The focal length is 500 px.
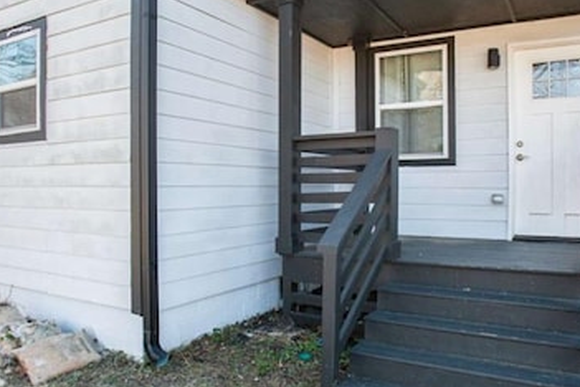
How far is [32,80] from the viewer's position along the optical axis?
4.46m

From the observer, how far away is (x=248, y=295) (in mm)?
4502

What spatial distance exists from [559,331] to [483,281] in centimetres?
56

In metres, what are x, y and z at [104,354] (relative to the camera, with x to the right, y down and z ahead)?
(-1.34, 1.18, 3.79)

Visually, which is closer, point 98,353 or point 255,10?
point 98,353

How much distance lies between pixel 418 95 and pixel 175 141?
8.91 ft

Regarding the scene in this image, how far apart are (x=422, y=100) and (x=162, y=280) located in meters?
3.18

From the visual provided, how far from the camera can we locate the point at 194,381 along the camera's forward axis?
128 inches

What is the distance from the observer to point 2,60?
4.77 meters

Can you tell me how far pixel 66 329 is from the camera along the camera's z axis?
420 cm

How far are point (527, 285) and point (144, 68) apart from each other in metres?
2.92

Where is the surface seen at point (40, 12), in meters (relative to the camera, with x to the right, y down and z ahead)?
(-2.09, -1.53, 4.38)

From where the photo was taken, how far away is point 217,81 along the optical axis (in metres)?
4.14

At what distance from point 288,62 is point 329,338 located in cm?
233

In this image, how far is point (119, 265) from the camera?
3766 millimetres

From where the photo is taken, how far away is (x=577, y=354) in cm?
263

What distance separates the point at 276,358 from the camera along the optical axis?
361 centimetres

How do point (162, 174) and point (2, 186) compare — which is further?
point (2, 186)

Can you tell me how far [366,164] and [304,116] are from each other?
61.1 inches

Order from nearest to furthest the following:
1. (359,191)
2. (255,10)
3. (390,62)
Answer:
(359,191)
(255,10)
(390,62)

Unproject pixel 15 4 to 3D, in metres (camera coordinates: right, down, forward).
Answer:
(-2.41, -1.68, 4.62)

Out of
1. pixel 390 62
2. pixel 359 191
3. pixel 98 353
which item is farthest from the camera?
pixel 390 62
